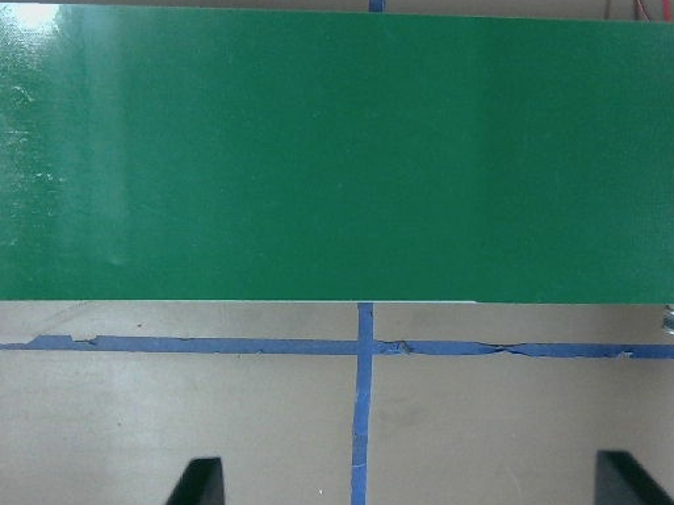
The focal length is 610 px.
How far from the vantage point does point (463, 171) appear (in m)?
0.32

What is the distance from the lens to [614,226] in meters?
0.33

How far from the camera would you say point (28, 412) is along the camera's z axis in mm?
416

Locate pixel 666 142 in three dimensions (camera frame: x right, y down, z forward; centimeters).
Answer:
(17.7, -5.9, 32.1)

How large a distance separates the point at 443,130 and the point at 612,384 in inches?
9.07

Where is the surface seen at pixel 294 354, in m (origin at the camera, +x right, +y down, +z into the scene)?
(-0.028, 0.068, 0.412)

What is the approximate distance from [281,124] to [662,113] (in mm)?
202

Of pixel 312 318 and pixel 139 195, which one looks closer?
pixel 139 195

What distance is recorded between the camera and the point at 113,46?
1.015 feet

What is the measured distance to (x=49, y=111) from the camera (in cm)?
31.5

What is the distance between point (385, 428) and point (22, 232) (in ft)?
0.84

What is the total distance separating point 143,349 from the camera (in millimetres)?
409

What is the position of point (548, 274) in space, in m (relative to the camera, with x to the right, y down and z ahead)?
(0.116, 0.012, 0.330)

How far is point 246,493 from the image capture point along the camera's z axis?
0.43 meters

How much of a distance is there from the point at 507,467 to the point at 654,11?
318mm

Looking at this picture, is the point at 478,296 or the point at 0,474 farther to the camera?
the point at 0,474

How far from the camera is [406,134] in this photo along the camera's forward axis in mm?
319

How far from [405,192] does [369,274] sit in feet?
0.16

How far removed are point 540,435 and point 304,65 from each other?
0.977 feet

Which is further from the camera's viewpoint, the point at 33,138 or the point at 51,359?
the point at 51,359

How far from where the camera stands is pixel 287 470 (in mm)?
427
